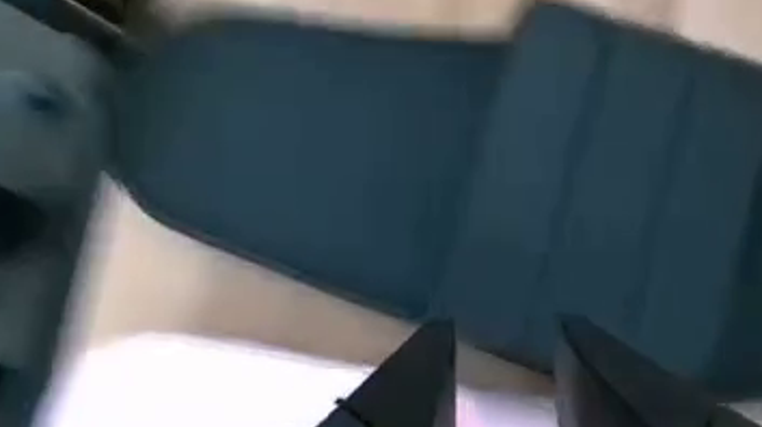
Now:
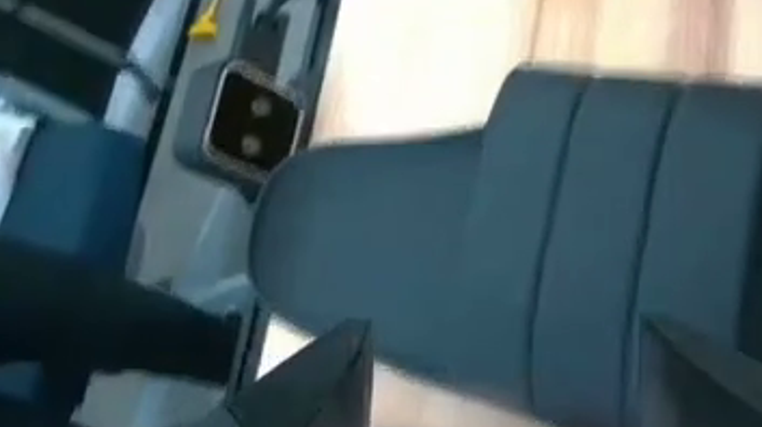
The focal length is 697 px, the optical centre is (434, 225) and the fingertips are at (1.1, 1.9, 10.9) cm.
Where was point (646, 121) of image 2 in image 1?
[673, 87]
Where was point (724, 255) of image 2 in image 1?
[727, 231]
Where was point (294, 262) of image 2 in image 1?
[182, 151]
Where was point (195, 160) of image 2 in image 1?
out of view
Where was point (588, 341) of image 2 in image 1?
[596, 298]
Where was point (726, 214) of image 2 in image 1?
[733, 192]
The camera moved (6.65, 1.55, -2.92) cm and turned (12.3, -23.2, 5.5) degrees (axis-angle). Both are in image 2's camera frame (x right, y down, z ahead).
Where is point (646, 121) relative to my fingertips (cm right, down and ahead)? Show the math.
Same point in image 1: (673, 87)
Lens distortion: small
With the camera's turn undone = (673, 87) rotated by (-12.3, 23.2, -5.5) degrees = (1039, 181)
Disparity in x = 1039 - 646 = 393 px
Pixels from centre = 1039 - 434 = 605 px
Depth = (focal length * move right - pixels from centre * move ahead) / disparity = (697 * 6.65 - 605 * (-2.92)) / 393 = (4635.05 - (-1766.6)) / 393 = 6401.65 / 393 = 16.3 cm
Right of the camera = (x - centre x) * depth / focal length = (646 - 434) * 16.3 / 697 = 5.0 cm
Down from the camera = (y - centre y) * depth / focal length = (121 - 225) * 16.3 / 697 = -2.4 cm
Offset = (right, down, depth) - fingertips = (5.0, -2.4, 16.3) - (1.1, 1.9, 10.9) = (3.9, -4.3, 5.4) cm
Between the fingers? no
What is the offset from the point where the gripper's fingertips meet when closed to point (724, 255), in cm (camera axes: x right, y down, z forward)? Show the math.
Same point in image 1: (727, 231)
Lens distortion: small
With the camera's turn undone = (727, 231) rotated by (-12.3, 23.2, -5.5) degrees = (1179, 357)
Disparity in x = 1179 - 724 = 455 px
Pixels from centre = 1179 - 434 = 745 px
Depth = (focal length * move right - pixels from centre * move ahead) / disparity = (697 * 6.65 - 745 * (-2.92)) / 455 = (4635.05 - (-2175.4)) / 455 = 6810.45 / 455 = 15.0 cm
Right of the camera = (x - centre x) * depth / focal length = (724 - 434) * 15.0 / 697 = 6.2 cm
Down from the camera = (y - centre y) * depth / focal length = (255 - 225) * 15.0 / 697 = 0.6 cm
Offset = (right, down, depth) - fingertips = (6.2, 0.6, 15.0) - (1.1, 1.9, 10.9) = (5.1, -1.3, 4.1) cm
Between the fingers? no
